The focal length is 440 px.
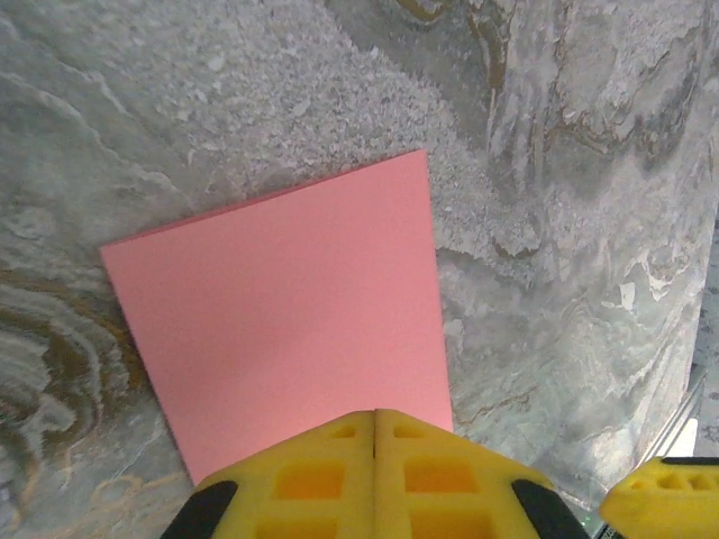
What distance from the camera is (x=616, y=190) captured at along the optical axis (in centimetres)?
25.6

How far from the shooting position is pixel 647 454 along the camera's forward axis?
436 mm

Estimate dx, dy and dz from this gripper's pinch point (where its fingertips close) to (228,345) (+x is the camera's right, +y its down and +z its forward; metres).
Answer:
(-0.035, -0.016, 0.017)

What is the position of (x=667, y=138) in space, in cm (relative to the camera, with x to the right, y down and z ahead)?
(20.8, -9.0, 29.9)

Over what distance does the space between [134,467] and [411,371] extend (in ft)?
0.303

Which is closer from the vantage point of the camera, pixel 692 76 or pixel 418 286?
pixel 418 286

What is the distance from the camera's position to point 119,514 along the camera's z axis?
0.099m

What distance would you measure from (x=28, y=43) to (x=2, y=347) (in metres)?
0.054

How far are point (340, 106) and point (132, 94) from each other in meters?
0.052

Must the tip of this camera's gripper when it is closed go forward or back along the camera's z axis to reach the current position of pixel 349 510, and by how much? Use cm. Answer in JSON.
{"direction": "back", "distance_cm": 3.6}

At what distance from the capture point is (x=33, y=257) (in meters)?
0.080

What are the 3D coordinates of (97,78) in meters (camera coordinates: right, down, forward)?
(-0.050, -0.036, 0.081)

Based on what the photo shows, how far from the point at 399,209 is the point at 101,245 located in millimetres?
83

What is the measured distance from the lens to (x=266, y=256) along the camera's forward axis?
0.112 metres

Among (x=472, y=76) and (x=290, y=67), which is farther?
(x=472, y=76)

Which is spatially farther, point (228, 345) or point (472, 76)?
point (472, 76)

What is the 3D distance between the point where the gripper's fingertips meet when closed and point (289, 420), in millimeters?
42

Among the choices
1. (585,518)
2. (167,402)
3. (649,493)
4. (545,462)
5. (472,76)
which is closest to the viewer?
(167,402)

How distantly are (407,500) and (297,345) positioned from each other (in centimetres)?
7.0

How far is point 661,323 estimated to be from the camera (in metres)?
0.377

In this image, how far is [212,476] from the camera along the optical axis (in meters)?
0.065

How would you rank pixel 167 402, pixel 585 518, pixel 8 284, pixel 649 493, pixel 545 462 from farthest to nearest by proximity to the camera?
1. pixel 585 518
2. pixel 545 462
3. pixel 649 493
4. pixel 167 402
5. pixel 8 284

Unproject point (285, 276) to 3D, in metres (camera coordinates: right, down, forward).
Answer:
(-0.021, 0.002, 0.117)

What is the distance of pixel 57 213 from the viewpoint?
3.20 inches

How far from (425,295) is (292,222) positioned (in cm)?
6.1

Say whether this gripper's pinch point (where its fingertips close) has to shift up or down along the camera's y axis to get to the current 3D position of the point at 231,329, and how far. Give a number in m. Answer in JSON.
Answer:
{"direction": "up", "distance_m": 0.020}

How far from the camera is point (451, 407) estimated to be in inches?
7.14
